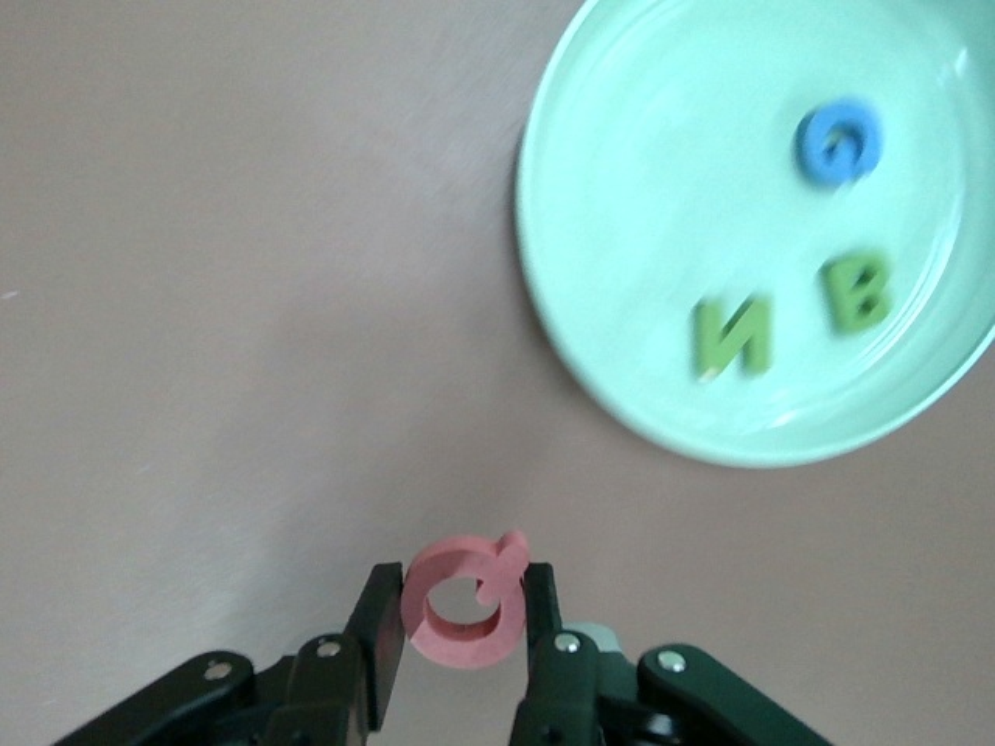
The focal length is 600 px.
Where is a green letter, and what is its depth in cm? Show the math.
Pixel: (720, 342)
Endpoints: (697, 340), (770, 337)
Size in pixels = sqrt((770 - 697)^2 + (340 - 337)^2) = 73 px
Physical size ≈ 3.1 cm
Distance = focal length * physical size / size in pixels = 600 * 3.1 / 73 = 25.5 cm
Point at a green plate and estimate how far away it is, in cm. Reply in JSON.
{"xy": [669, 201], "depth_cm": 23.5}
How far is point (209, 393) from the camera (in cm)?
23.7
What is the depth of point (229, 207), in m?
0.225
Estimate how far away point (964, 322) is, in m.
0.236
